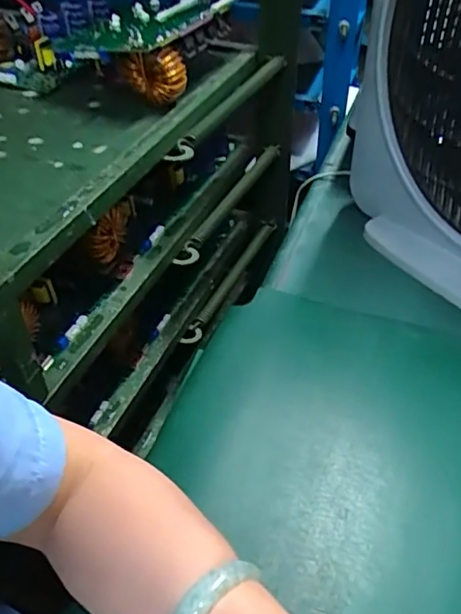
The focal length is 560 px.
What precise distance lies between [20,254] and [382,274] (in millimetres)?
355

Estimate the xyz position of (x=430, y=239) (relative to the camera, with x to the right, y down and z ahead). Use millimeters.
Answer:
(213, -69, 581)

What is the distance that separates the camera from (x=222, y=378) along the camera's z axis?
48.6 centimetres

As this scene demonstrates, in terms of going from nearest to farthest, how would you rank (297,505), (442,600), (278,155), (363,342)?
(442,600) < (297,505) < (363,342) < (278,155)

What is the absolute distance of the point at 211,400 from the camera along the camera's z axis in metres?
0.468

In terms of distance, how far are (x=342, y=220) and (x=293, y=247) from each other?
0.071m

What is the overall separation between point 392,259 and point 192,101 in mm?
270

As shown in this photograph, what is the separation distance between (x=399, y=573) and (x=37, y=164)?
0.461 meters

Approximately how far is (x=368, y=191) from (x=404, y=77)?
13.5cm

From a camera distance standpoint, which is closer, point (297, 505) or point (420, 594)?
point (420, 594)

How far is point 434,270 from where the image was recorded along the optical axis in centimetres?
57.6

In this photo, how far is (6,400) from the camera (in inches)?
12.87

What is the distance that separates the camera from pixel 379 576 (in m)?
0.351

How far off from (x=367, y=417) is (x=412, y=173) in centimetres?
26.2

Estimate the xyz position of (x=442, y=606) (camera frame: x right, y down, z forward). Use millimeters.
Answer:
(140, 198, 337)

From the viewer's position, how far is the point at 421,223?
58.9 cm

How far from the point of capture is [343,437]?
1.451 ft

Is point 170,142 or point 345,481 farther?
point 170,142

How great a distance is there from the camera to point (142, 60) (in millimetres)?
578

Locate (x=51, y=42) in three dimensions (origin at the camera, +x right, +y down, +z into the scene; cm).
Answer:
(-19.2, -28.5, 66.5)

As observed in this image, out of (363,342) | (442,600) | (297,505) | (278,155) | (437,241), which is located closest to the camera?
(442,600)

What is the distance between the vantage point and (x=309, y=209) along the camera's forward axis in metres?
0.664

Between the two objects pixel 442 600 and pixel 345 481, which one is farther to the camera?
pixel 345 481
